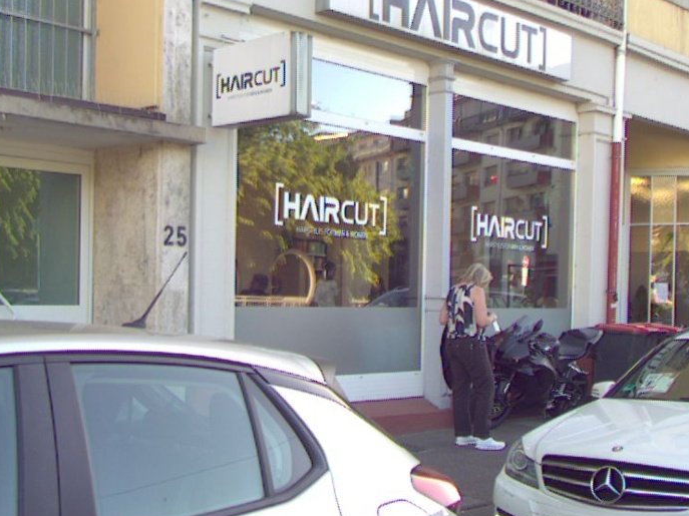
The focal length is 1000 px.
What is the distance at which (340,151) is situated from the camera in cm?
1623

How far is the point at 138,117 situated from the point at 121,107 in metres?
0.16

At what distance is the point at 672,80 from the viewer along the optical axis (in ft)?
45.7

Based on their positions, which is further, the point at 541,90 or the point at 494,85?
the point at 541,90

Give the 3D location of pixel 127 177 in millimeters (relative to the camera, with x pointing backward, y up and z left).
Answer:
(-7847, 619, 1745)

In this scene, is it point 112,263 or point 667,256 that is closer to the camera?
point 112,263

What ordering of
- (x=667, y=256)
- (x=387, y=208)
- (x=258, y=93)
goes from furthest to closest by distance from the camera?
(x=667, y=256), (x=387, y=208), (x=258, y=93)

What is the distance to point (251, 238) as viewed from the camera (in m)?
15.3

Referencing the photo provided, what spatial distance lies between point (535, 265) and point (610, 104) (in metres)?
2.60

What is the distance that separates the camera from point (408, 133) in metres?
10.2

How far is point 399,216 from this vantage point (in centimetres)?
1055

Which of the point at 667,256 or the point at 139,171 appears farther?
the point at 667,256

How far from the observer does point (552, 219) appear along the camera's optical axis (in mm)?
12139

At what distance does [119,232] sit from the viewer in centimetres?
790

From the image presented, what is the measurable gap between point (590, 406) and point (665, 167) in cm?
1077

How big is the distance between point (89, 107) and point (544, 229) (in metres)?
6.86

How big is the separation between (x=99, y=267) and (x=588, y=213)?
671 centimetres

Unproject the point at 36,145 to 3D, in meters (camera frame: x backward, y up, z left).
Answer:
(-7.73, 0.86, 2.46)

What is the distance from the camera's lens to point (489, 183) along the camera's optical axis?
15380 millimetres

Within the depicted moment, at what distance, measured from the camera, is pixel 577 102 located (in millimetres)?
12543

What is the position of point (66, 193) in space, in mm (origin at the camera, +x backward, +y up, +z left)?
(-8314, 535, 2388)

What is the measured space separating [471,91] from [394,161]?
48.2 inches

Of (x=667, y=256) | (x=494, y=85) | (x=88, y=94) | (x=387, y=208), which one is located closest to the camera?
(x=88, y=94)
